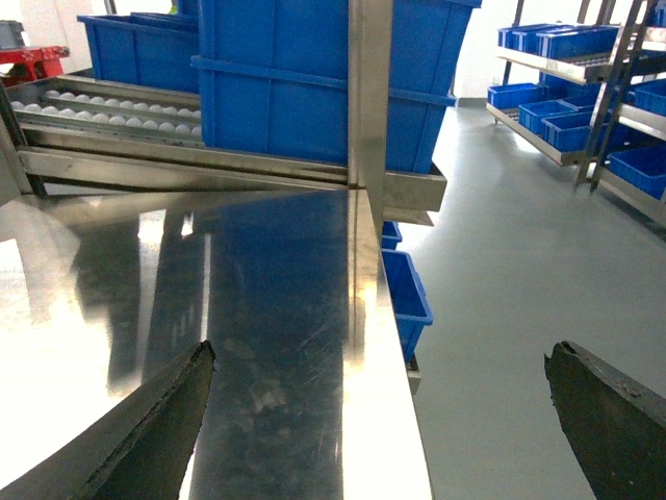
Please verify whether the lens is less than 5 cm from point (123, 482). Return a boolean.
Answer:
False
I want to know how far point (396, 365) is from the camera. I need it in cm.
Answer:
Roughly 38.3 cm
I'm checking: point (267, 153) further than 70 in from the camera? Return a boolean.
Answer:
False
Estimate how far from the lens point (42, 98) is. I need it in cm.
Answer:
Roughly 104.0 cm
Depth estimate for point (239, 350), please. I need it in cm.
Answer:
Roughly 39.9 cm
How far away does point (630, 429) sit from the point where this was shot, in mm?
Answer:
Roughly 73 mm
